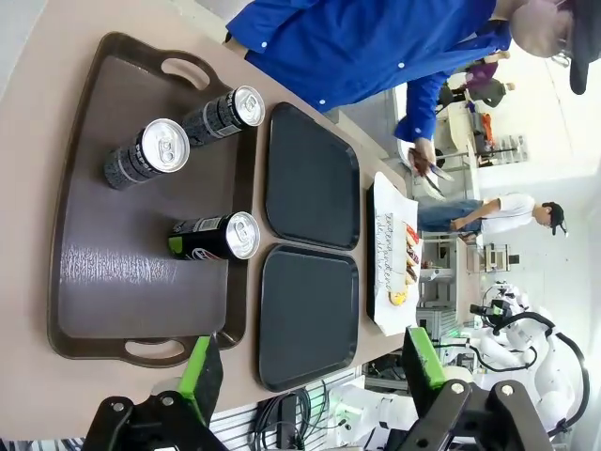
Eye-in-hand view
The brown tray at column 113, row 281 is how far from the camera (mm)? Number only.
355
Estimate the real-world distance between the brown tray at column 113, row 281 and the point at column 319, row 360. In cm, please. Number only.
46.8
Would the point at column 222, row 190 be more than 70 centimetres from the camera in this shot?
No
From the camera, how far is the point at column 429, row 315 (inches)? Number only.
106.0
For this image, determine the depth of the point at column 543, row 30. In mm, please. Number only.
478
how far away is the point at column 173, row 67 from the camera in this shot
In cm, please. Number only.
43.1
